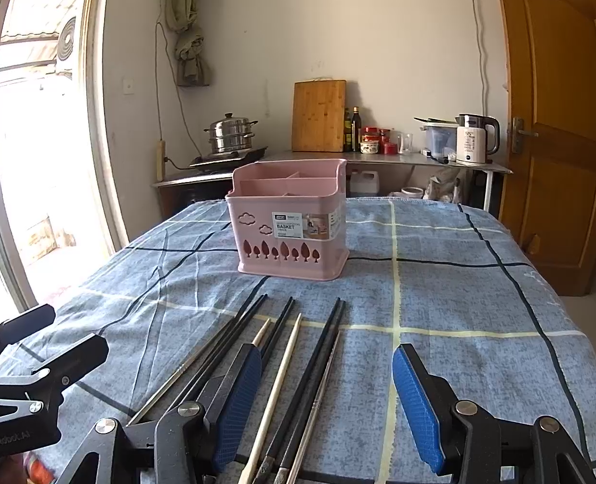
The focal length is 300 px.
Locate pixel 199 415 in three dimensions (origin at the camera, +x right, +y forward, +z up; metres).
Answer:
(-0.029, 0.070, -0.048)

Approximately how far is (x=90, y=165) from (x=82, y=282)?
3.736 feet

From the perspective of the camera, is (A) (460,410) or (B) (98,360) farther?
(B) (98,360)

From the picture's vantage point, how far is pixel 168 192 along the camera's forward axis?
1.634m

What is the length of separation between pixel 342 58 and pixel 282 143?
0.652 meters

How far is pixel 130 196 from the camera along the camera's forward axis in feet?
4.583

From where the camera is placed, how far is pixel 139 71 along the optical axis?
127.5cm

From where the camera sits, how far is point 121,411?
0.194m

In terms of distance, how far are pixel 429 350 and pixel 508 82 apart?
1.473 m

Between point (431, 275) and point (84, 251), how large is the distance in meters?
2.869

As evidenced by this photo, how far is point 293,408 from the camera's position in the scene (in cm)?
19.7

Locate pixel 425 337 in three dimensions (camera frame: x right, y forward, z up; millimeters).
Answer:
(119, 250, -88)

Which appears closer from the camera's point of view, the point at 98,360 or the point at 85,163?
the point at 98,360

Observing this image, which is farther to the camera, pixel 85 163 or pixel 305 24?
pixel 305 24

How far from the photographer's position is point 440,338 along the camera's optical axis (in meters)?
0.246

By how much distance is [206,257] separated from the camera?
0.466 metres

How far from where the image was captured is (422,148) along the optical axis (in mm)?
1529

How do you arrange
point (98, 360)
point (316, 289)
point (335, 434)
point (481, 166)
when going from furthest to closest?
point (481, 166) > point (316, 289) > point (335, 434) > point (98, 360)

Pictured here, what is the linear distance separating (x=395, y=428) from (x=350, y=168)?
156.8 centimetres

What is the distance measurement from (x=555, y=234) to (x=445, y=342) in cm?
157.6

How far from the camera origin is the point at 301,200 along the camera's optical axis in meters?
0.344

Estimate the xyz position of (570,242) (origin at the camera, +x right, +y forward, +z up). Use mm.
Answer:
(1528, 1150, 54)

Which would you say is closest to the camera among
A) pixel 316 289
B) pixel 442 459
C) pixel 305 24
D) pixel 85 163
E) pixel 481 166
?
pixel 442 459
